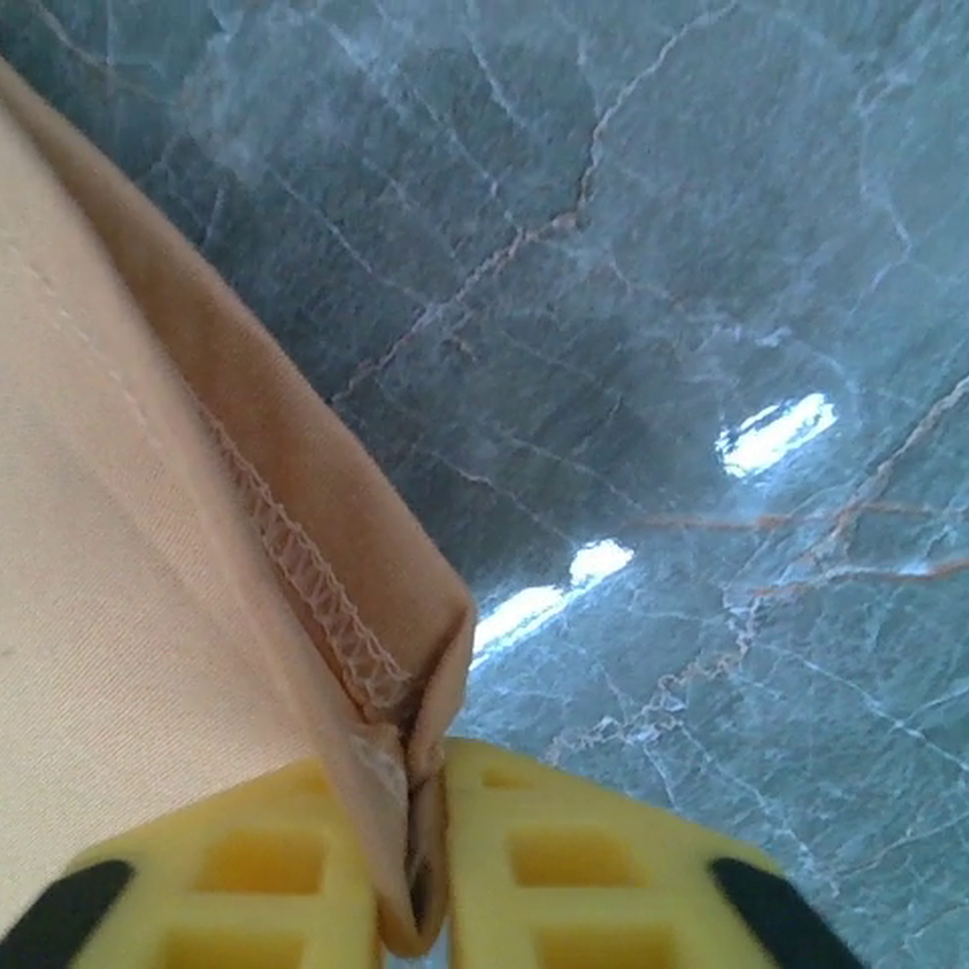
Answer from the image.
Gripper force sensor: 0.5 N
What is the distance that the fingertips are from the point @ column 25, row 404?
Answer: I estimate 0.067m.
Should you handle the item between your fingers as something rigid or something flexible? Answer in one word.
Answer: Flexible
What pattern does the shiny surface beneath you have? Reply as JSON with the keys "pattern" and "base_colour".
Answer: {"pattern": "marble-like veins", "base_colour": "grey-green"}
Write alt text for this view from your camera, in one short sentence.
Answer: A yellow gripper pinches a folded piece of tan fabric above a glossy, veined stone-like surface.
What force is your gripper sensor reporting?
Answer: My gripper force sensor reports 0.5 N.
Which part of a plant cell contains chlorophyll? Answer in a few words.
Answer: The chloroplasts
